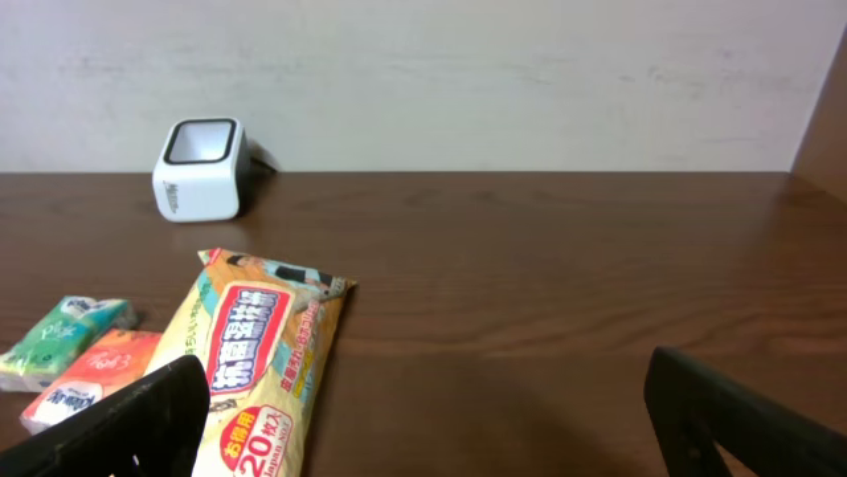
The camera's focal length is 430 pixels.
How far ahead along the tool axis is the white barcode scanner near (x=201, y=170) from the TCP (cm)? Roughly is fine. Don't use digits. Thirty-eight centimetres.
Does the white barcode scanner near (x=201, y=170) lie left or right of the jaws? Left.
The teal packet near (x=84, y=317) is how far from the camera (cm)? Roughly is fine. Don't use digits. Thirty centimetres.
